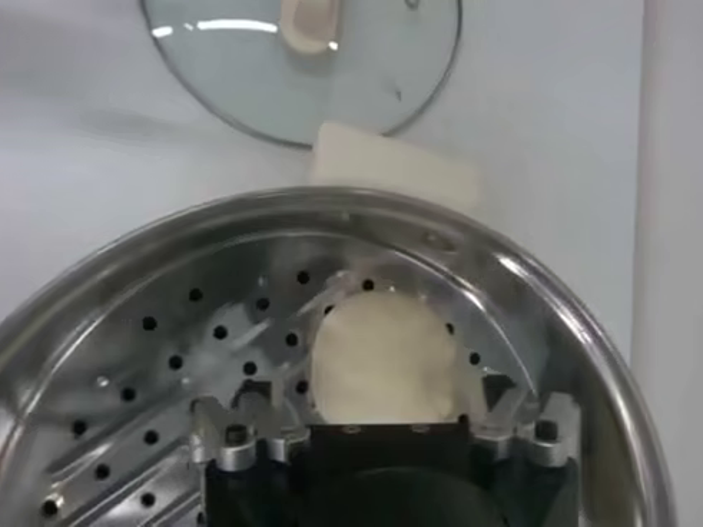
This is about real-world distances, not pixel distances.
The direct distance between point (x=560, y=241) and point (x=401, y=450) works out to 36.4 cm.
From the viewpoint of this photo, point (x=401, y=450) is 15.1 cm away.
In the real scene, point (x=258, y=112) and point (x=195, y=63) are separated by 6.3 cm, point to point.
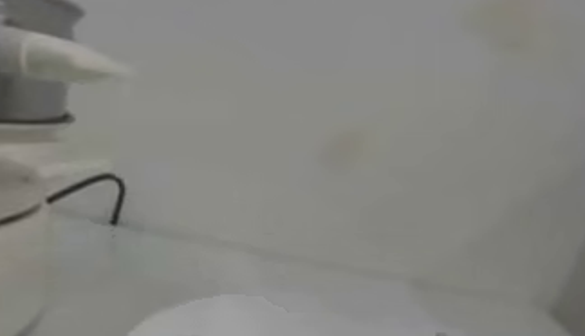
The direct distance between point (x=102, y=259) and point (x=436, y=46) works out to 43.2 cm.
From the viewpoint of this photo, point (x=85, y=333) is 42.0 cm away.
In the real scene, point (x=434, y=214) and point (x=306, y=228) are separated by 15.4 cm, point to point.
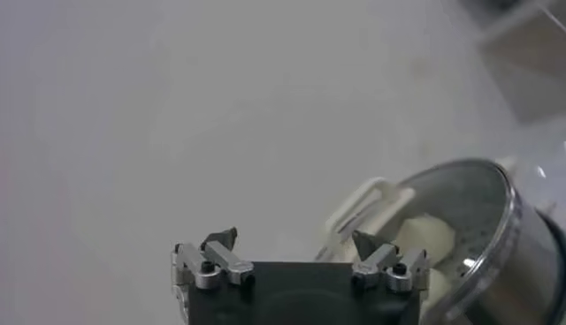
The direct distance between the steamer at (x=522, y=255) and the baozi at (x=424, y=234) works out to 16.3 cm.
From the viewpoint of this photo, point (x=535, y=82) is 78.6 cm away.
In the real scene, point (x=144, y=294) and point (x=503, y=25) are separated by 114.9 cm, point to point.
